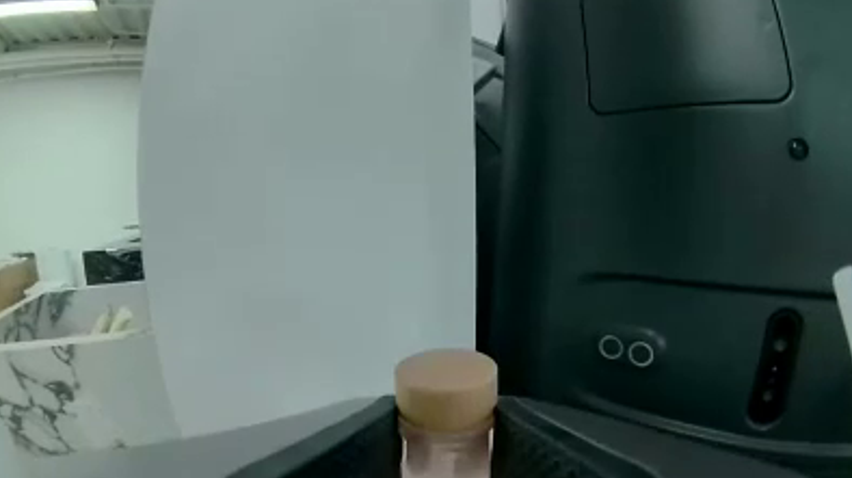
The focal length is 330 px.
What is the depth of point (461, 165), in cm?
26.6
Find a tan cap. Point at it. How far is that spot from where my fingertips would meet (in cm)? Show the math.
Where the fingertips would meet: at (436, 398), depth ~ 10.7 cm
Tan cap: at (446, 390), depth ~ 8.8 cm
Forward = object depth - fingertip depth = 8.8 - 10.7 = -1.9 cm
Right of the fingertips ~ 0.4 cm
Down from the fingertips ~ -1.2 cm
Straight-line distance = sqrt(forward**2 + right**2 + down**2) = sqrt((-1.9)**2 + 0.4**2 + (-1.2)**2) = 2.3 cm
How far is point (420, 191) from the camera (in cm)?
24.3
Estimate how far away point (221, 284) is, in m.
0.162
